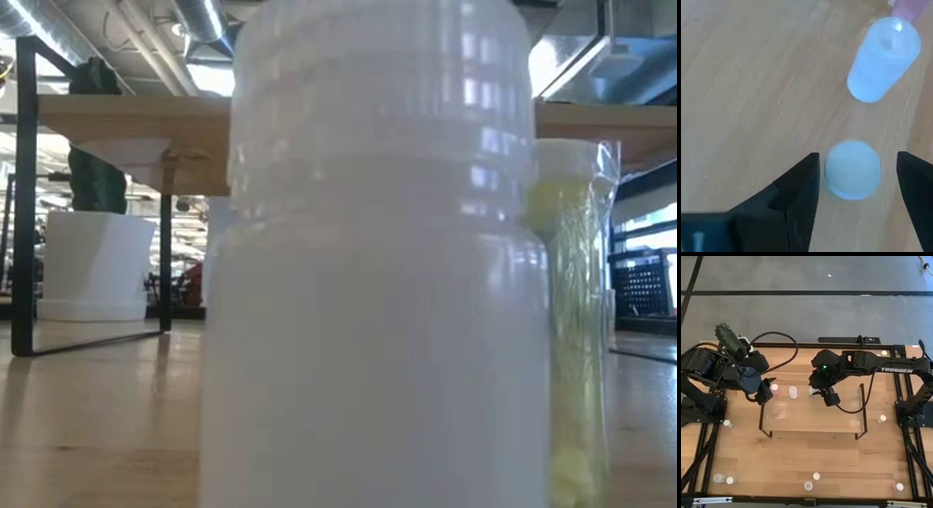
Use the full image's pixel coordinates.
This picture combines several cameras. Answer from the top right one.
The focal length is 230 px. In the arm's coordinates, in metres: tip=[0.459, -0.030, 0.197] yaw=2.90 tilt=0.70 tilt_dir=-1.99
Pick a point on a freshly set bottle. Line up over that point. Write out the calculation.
Freshly set bottle: at (853, 168)
Going straight down, the gripper lands at: (860, 163)
Gap right in the picture ≈ -0.004 m
Gap up in the picture ≈ -0.003 m
Picture right, in the arm's axes = (cos(yaw), sin(yaw)) = (cos(2.90), sin(2.90)) = (-0.971, 0.239)
Picture up, in the arm's axes = (-sin(yaw), cos(yaw)) = (-0.239, -0.971)
Move = gap right × picture right + gap up × picture up = -0.004 × (-0.971, 0.239) + (-0.003) × (-0.239, -0.971) = (0.005, 0.002) m
Target = tip + move = (0.459, -0.030) + (0.005, 0.002) = (0.464, -0.028) m
Length of the move = √(0.005² + 0.002²) = 0.005 m
Lined up to begin with (within 0.02 m)? 0.005 < 0.02, so yes
